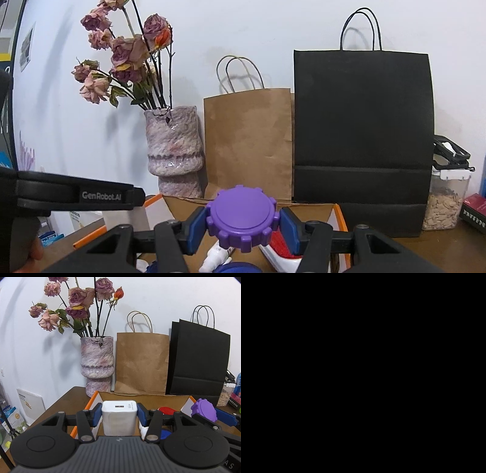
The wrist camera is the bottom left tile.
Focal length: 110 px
Q1. Depth comparison between the black paper bag @ (197, 358) and the brown table @ (60, 405): which is farther? Tell me briefly.
A1. Farther: the brown table

Q2. Estimate how far from the lens the brown paper bag @ (141, 363) is. Use cm. A rough figure will do. Tell me briefly.
A2. 41 centimetres or so.

Q3. how far away is the white USB charger block @ (120, 417) from the camera in this shot
Use cm. A rough figure will do. Tell me briefly.
A3. Around 12 centimetres.

Q4. Tell me the distance between the black paper bag @ (197, 358) and the brown table @ (60, 405). Use cm. A rough figure will do. Tell me briefly.
A4. Roughly 53 centimetres in a straight line.

